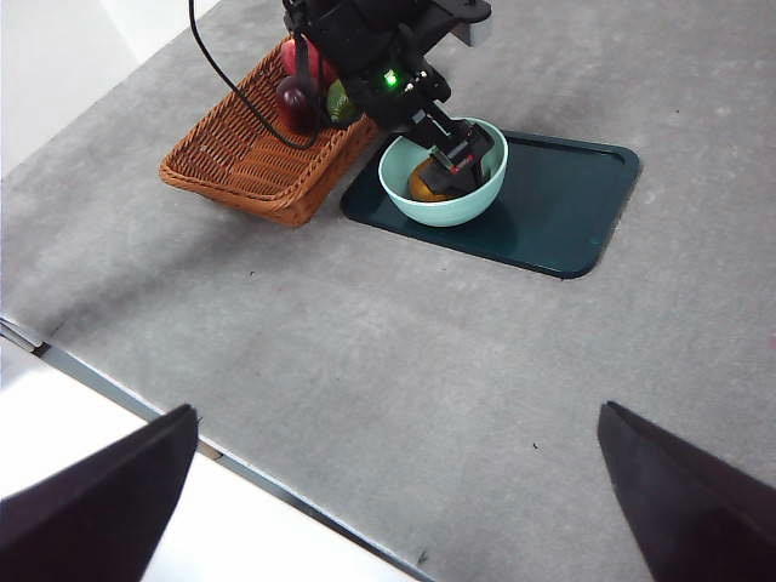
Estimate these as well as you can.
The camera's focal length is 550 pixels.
To aim the arm at the bowl @ (403, 157), jog it 5 mm to the right and 0 mm up.
The forward offset of the bowl @ (403, 157) from the gripper's fingertips along the gripper's pointing direction is 435 mm.
